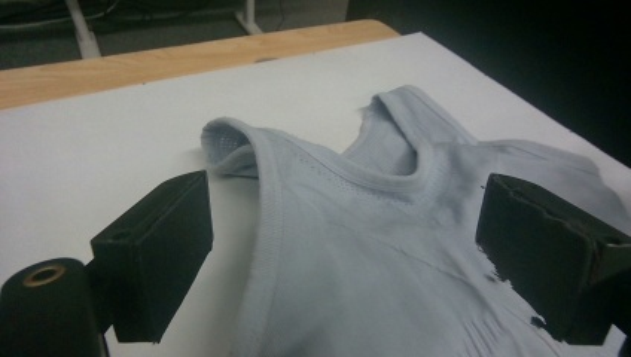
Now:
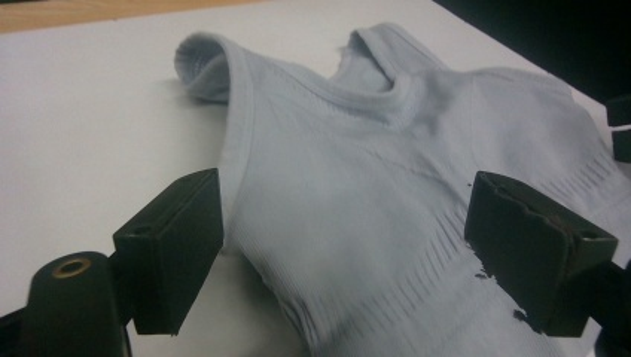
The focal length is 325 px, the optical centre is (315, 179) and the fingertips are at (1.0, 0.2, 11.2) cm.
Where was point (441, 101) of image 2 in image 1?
[465, 182]
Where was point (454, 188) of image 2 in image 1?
[482, 292]
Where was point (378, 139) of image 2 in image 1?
[403, 231]
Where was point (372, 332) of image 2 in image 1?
out of view
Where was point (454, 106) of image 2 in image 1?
[479, 189]
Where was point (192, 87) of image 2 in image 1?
[219, 167]
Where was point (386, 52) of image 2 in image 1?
[407, 118]
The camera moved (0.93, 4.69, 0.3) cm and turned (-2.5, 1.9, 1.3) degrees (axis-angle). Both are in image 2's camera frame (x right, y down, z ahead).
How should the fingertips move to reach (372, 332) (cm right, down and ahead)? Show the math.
Same point in image 1: out of view, so can't triangulate
Depth by eye: about 14.8 cm
Right of the camera = (x - centre x) * depth / focal length = (372 - 315) * 14.8 / 325 = 2.6 cm
Down from the camera = (y - centre y) * depth / focal length = (332 - 179) * 14.8 / 325 = 7.0 cm
Offset = (right, down, depth) - fingertips = (2.6, 7.0, 14.8) - (1.0, 0.2, 11.2) = (1.6, 6.8, 3.6) cm
Between the fingers? no
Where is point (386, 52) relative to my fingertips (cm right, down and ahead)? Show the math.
Same point in image 1: (407, 118)
Lens distortion: small
With the camera's turn undone = (407, 118) rotated by (2.5, -1.9, -1.3) degrees = (395, 102)
Disparity in y = 102 - 52 = 50 px
Pixels from centre = 102 - 179 = -77 px
Depth = (focal length * move down - pixels from centre * move ahead) / disparity = (325 * 4.69 - (-77) * 0.3) / 50 = (1524.25 - (-23.1)) / 50 = 1547.35 / 50 = 30.9 cm
Right of the camera = (x - centre x) * depth / focal length = (386 - 315) * 30.9 / 325 = 6.8 cm
Down from the camera = (y - centre y) * depth / focal length = (52 - 179) * 30.9 / 325 = -12.1 cm
Offset = (right, down, depth) - fingertips = (6.8, -12.1, 30.9) - (1.0, 0.2, 11.2) = (5.8, -12.3, 19.7) cm
Between the fingers? no
